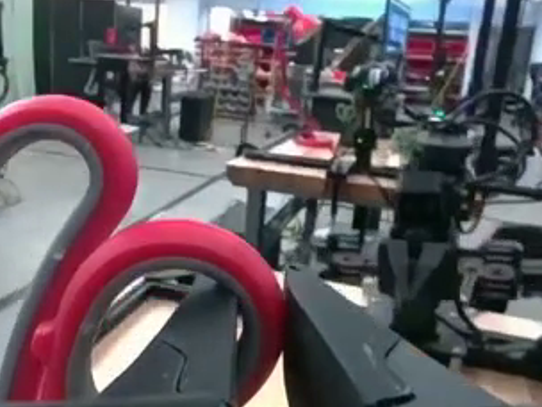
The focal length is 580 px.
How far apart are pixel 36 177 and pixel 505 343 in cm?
432.3

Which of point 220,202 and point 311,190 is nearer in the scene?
point 311,190

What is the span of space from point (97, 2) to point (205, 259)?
6.085 metres

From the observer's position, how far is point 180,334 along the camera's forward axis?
0.250 ft

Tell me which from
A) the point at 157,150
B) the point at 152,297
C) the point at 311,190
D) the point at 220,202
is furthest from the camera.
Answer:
the point at 157,150

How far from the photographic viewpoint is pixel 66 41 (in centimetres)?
548.9

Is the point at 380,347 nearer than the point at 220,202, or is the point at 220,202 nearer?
the point at 380,347

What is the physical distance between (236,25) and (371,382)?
582.0 centimetres

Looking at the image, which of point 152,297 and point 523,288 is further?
point 152,297

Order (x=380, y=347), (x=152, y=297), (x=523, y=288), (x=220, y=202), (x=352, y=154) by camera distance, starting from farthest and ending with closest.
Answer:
(x=220, y=202) → (x=352, y=154) → (x=152, y=297) → (x=523, y=288) → (x=380, y=347)

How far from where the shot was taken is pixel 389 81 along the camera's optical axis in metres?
1.691

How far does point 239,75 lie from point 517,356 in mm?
5368

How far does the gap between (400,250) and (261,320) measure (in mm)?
481

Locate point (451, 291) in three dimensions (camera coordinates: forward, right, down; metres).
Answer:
(0.587, 0.177, 0.087)

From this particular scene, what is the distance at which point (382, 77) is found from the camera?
162.2 centimetres

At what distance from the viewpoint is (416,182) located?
0.584 m

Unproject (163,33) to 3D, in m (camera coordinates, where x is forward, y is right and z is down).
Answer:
(5.718, -1.090, -1.714)

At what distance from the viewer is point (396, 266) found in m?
0.555

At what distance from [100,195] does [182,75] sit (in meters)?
5.973

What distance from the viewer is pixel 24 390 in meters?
0.103

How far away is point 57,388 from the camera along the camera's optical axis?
9.5 cm

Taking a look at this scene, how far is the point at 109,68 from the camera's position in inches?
223.63

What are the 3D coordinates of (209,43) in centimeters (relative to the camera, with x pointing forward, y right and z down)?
(568.2, -61.7, -158.4)
